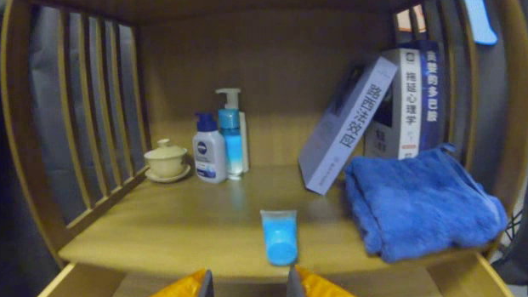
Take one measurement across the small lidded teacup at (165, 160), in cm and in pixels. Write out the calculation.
True span ≈ 8.3 cm
Edges: (146, 165), (188, 156)
Span in the image = sqrt((188 - 146)^2 + (165 - 156)^2) = 43 px
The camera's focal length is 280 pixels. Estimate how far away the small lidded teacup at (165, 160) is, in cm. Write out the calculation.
Depth = focal length * true span / span in the image = 280 * 8.3 / 43 = 54.0 cm
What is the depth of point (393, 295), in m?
0.320
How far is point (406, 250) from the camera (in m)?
0.231
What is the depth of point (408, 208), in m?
0.247
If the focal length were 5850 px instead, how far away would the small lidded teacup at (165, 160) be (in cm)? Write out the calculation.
Depth = focal length * true span / span in the image = 5850 * 8.3 / 43 = 1129.2 cm
